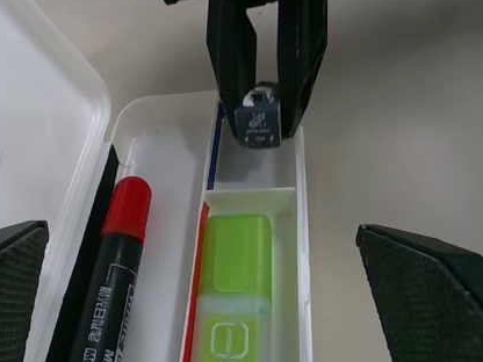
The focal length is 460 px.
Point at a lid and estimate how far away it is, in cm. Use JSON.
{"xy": [237, 247], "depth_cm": 16.9}
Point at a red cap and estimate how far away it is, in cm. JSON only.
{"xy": [125, 215], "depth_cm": 18.1}
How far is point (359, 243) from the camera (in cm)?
10.1
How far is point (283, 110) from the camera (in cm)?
17.3
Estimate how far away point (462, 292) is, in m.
0.068
